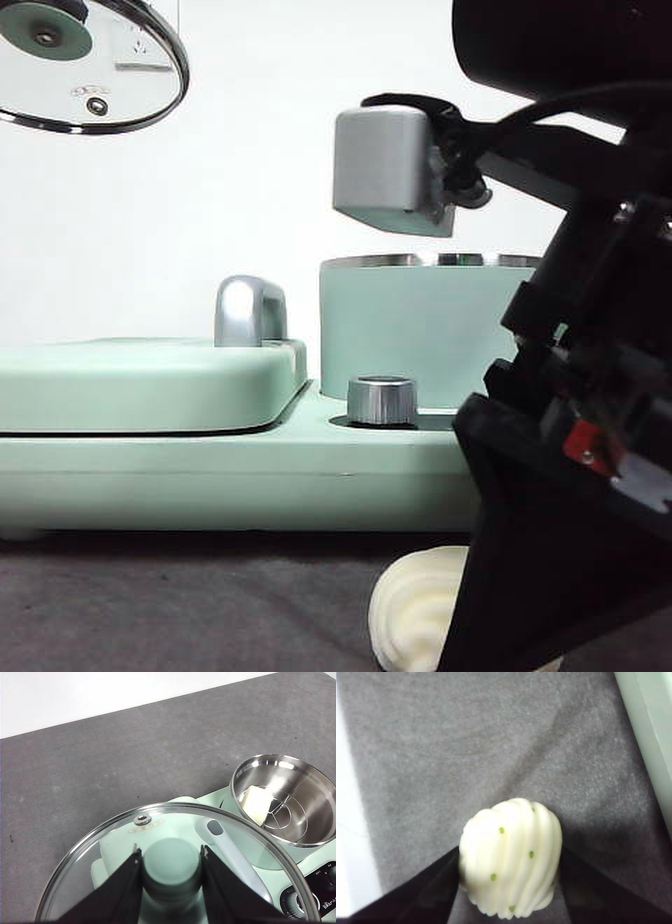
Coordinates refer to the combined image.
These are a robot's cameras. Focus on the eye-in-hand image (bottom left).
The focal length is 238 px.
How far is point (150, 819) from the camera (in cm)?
18.4
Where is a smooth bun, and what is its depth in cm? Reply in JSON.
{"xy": [256, 804], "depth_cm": 34.6}
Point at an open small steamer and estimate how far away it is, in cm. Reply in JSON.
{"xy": [315, 829], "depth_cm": 36.5}
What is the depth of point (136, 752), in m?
0.558
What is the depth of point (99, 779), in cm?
50.4
